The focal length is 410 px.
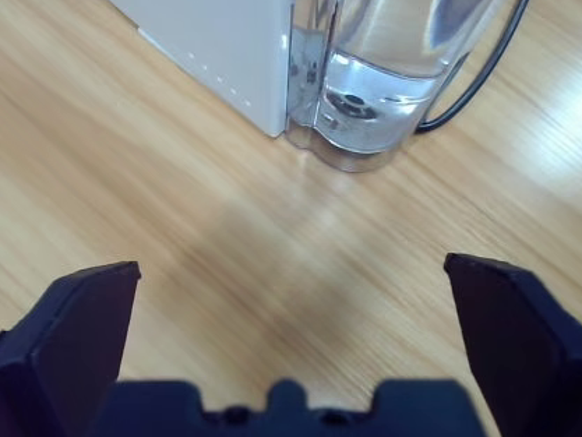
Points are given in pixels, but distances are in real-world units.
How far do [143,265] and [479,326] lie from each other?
200 millimetres

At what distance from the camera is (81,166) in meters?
0.267

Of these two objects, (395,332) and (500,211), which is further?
(500,211)

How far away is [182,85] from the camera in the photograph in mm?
292

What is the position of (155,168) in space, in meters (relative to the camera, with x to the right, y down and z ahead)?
(-0.086, -0.031, 0.270)

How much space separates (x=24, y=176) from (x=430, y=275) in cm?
26.0

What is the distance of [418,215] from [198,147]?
0.147 m

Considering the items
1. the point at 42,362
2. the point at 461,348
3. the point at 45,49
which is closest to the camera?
the point at 42,362

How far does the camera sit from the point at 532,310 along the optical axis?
0.275ft

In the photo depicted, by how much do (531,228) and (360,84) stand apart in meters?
0.151

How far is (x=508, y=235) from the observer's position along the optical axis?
0.267m

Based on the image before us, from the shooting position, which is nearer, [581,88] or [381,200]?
[381,200]

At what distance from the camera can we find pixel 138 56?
29.7 cm

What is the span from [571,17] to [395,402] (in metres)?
0.378

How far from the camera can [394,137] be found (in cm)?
25.0

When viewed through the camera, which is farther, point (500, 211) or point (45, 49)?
point (45, 49)

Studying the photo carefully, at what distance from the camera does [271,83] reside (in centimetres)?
23.3

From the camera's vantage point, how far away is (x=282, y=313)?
0.242 meters

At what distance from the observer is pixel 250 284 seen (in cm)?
24.7

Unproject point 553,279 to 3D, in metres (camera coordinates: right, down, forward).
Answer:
(0.164, 0.038, 0.258)

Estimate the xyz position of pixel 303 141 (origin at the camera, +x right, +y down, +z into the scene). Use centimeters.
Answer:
(0.8, -4.8, 27.3)

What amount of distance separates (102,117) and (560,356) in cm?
28.3

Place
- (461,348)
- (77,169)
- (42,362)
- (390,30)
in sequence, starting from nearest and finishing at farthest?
(42,362) → (390,30) → (461,348) → (77,169)
